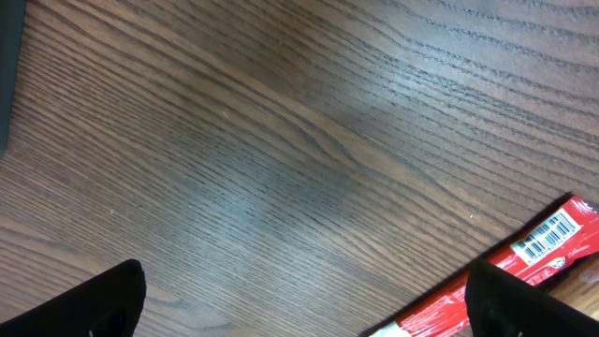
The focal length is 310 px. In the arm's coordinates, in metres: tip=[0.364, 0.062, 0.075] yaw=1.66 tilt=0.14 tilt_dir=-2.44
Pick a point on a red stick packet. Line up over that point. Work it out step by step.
Red stick packet: pixel (560, 241)
Spot straight below the gripper: (311, 180)
Offset right in the picture ≈ 0.137 m
Offset up in the picture ≈ -0.027 m
Picture right, in the arm's axes = (cos(yaw), sin(yaw)) = (cos(1.66), sin(1.66)) = (-0.089, 0.996)
Picture up, in the arm's axes = (-sin(yaw), cos(yaw)) = (-0.996, -0.089)
Move = offset right × picture right + offset up × picture up = 0.137 × (-0.089, 0.996) + (-0.027) × (-0.996, -0.089) = (0.015, 0.139) m
Target = tip + move = (0.364, 0.062) + (0.015, 0.139) = (0.379, 0.201) m
Length of the move = √(0.015² + 0.139²) = 0.140 m
Lined up before the move (within 0.02 m)? 0.140 ≥ 0.02, so no
